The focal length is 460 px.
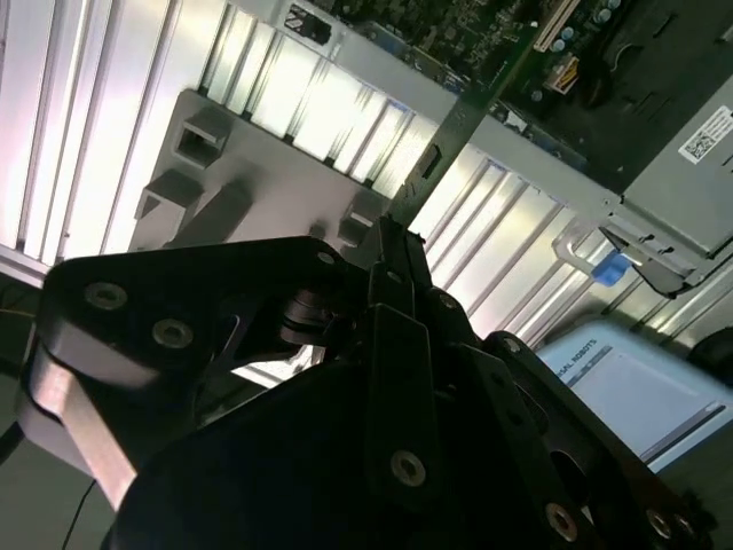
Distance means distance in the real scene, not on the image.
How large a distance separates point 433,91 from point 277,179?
22.6 cm

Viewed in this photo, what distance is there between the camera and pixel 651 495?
0.088m

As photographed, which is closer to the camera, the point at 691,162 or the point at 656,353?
the point at 691,162

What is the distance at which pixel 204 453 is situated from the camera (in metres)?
0.061

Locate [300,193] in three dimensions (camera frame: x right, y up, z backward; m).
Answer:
(-0.058, 0.071, -0.410)

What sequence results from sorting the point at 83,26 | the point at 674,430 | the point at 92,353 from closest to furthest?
the point at 92,353
the point at 83,26
the point at 674,430

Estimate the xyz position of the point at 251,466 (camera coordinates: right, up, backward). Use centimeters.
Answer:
(-1.6, -2.7, -6.2)

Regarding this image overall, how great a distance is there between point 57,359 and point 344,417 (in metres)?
0.047

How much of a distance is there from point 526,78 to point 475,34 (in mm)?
50

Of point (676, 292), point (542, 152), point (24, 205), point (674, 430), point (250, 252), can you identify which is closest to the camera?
point (250, 252)

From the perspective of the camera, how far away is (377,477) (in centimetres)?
6.2

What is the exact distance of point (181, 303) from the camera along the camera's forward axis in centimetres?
8.1

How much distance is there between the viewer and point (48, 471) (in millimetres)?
1638

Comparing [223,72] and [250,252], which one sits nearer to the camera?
[250,252]

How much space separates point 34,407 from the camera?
0.080 meters

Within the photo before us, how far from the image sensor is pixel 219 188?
1.350 ft

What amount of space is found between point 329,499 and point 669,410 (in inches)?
22.05

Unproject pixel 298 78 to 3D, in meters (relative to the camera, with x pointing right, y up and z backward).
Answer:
(-0.054, 0.156, -0.366)

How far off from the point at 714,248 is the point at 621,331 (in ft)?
0.721

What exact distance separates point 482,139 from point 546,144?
0.061 m

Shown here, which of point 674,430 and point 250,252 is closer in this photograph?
point 250,252

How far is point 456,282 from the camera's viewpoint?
0.456m

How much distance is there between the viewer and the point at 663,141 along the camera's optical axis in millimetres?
220
